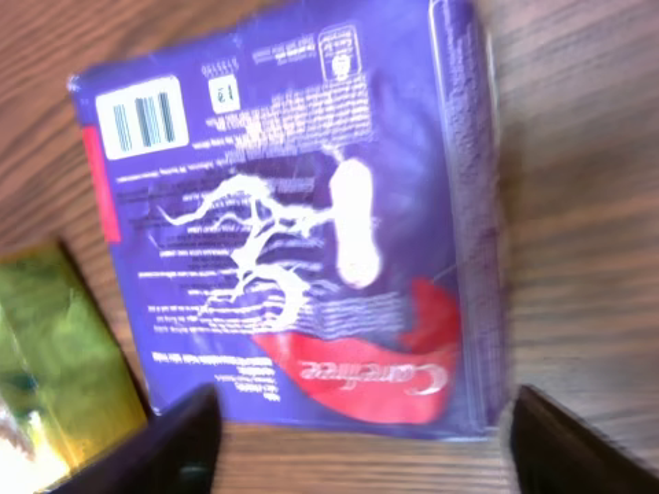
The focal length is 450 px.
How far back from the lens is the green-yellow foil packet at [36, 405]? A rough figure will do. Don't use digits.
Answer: twenty centimetres
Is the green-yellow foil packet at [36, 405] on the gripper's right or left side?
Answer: left
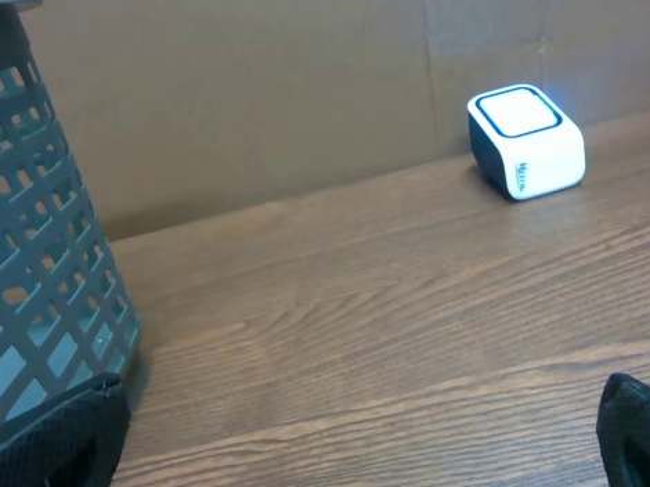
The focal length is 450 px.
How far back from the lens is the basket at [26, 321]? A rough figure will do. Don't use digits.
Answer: twenty-three centimetres
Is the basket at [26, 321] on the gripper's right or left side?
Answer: left
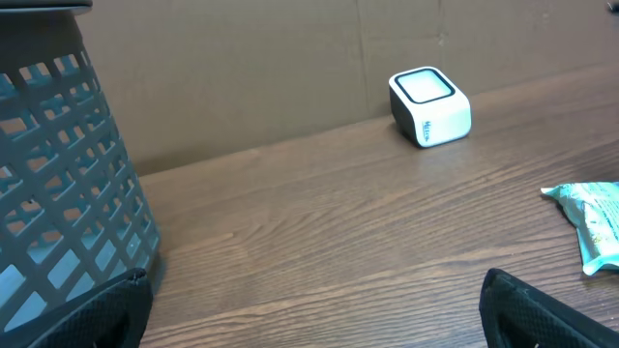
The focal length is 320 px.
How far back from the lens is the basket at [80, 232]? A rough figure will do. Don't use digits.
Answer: twenty-three centimetres
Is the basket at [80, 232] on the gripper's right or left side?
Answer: left
